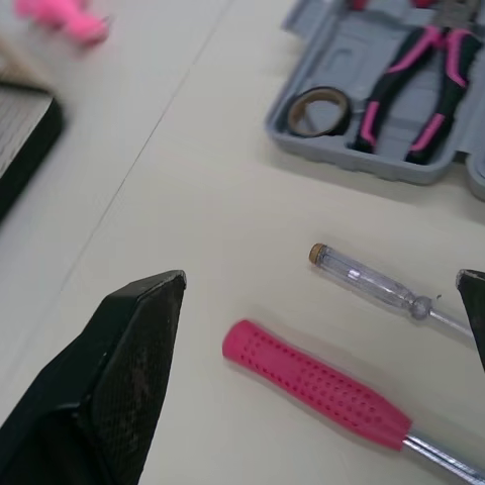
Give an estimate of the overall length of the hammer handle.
101 mm
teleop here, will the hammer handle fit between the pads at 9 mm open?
nope
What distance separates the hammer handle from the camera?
192 mm
